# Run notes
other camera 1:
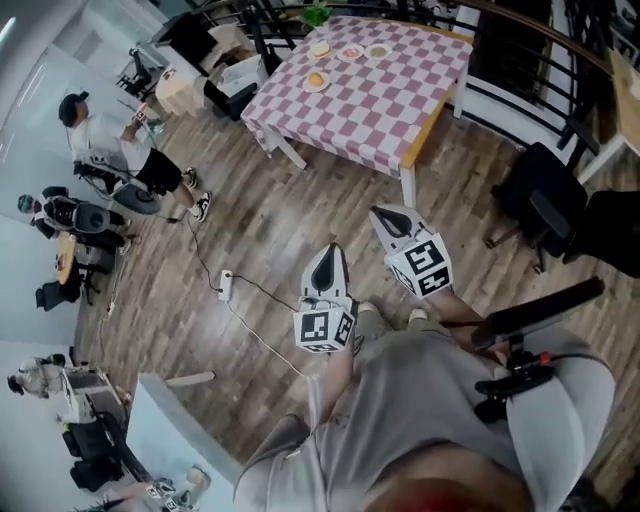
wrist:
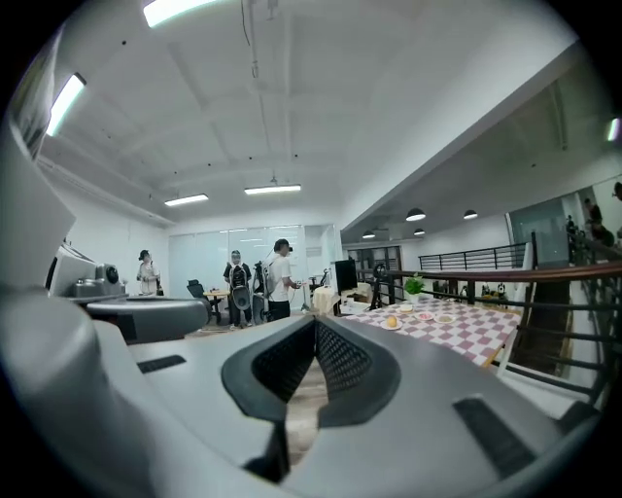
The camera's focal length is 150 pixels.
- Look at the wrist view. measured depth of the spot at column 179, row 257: 11.6 feet
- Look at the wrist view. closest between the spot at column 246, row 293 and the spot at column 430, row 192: The spot at column 246, row 293
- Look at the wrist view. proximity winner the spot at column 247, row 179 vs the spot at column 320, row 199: The spot at column 247, row 179
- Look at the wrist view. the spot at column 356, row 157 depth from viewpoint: 9.1 feet
